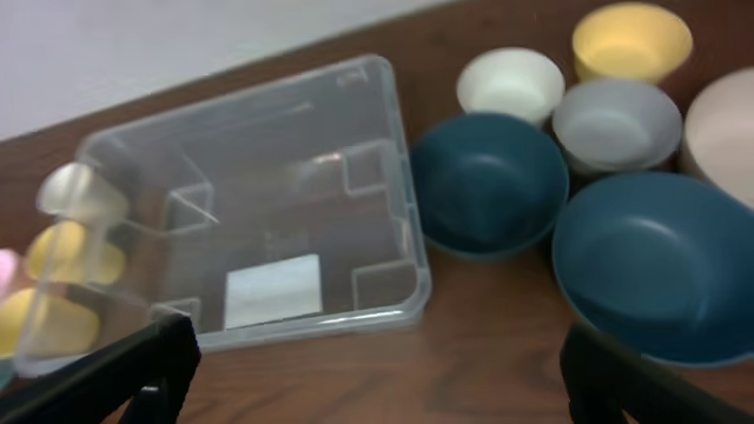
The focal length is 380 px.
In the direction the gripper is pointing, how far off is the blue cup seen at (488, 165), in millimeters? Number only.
370
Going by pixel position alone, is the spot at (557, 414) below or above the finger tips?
below
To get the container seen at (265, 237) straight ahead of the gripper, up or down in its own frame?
down
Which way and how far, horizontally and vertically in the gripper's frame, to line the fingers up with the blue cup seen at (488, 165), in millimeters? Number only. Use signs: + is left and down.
-135, 70
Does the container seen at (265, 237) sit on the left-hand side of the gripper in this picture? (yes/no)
yes
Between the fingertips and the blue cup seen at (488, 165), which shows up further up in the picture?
the blue cup seen at (488, 165)
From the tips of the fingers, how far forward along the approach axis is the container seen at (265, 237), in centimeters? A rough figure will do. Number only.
36
